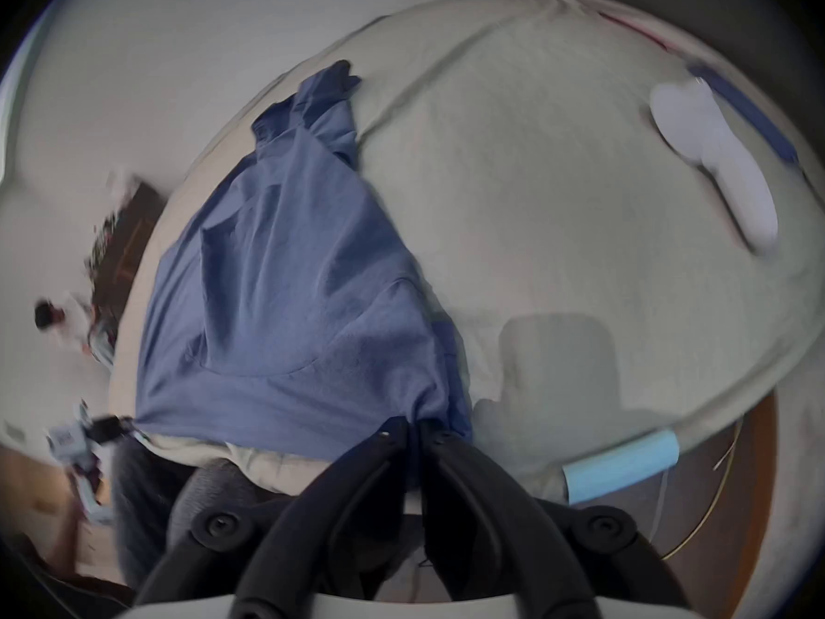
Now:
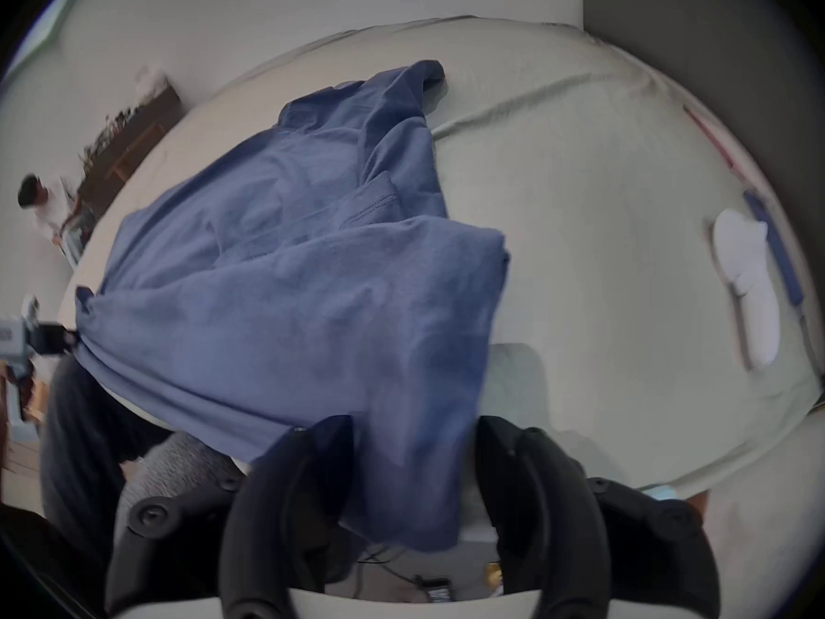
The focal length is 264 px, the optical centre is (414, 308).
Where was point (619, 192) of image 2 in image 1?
[519, 128]
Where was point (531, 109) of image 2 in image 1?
[427, 90]
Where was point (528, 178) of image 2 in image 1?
[421, 160]
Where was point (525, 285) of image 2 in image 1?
[423, 261]
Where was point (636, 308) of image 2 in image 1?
[554, 238]
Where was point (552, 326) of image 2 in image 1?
[455, 291]
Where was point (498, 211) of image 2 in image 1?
[394, 204]
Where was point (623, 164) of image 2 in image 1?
[523, 99]
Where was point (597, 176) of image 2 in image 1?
[493, 124]
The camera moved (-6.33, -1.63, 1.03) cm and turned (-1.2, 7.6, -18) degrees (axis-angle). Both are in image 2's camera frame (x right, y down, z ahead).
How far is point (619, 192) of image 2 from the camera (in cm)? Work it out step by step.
In image 1: (519, 128)
Lens distortion: too large to triangulate
Depth by eye ≈ 14.4 cm
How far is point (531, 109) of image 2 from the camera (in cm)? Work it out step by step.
In image 1: (427, 90)
Lens distortion: too large to triangulate
Depth by eye ≈ 19.8 cm
